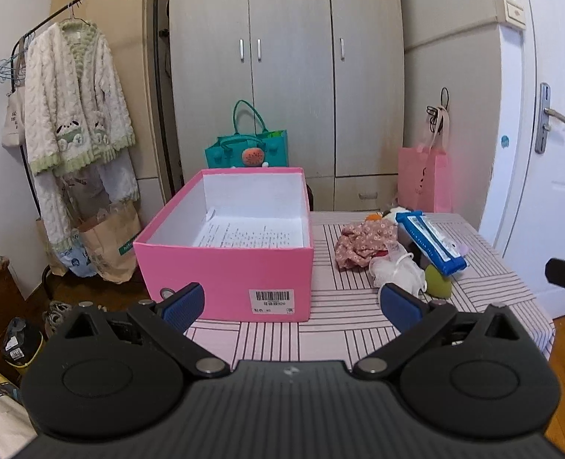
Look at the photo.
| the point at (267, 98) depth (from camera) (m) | 1.08 |
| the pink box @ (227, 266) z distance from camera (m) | 0.28 |
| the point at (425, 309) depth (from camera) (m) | 0.10 |
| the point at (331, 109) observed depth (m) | 1.12 |
